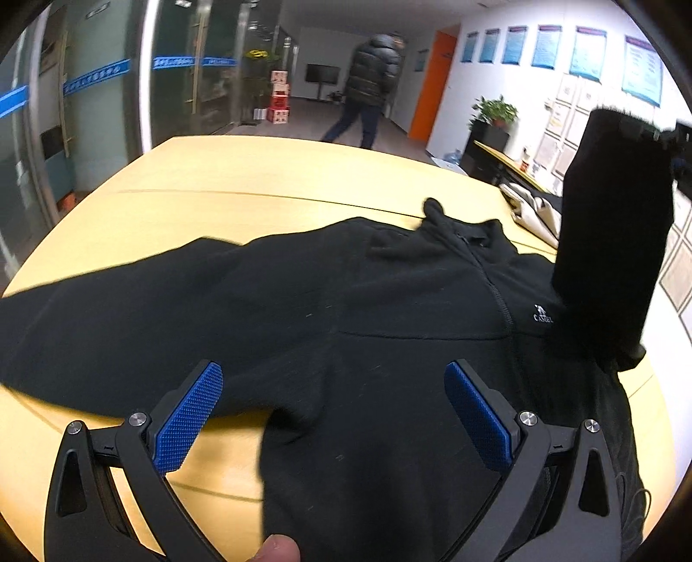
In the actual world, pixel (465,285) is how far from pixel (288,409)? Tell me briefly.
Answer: Straight line: 25.8 centimeters.
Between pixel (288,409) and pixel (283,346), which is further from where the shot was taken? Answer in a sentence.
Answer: Pixel (283,346) is farther.
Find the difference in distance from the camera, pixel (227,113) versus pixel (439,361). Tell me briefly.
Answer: Estimated 284.1 centimeters.
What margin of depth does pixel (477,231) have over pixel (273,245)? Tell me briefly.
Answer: 13.4 centimeters, approximately.
